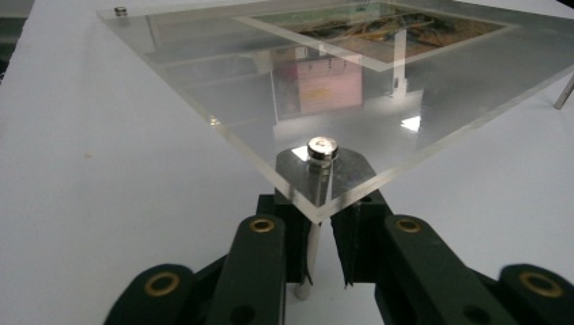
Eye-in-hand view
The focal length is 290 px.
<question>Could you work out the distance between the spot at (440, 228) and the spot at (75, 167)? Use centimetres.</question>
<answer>approx. 18.5 centimetres</answer>
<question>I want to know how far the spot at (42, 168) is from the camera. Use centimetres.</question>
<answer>approx. 13.7 centimetres</answer>
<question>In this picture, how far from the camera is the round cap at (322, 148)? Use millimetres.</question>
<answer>approx. 77 millimetres</answer>
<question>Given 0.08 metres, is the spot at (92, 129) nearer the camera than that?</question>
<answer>no</answer>
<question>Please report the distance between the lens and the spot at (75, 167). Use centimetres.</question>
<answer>approx. 14.0 centimetres</answer>
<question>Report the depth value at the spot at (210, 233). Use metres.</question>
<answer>approx. 0.130 metres</answer>
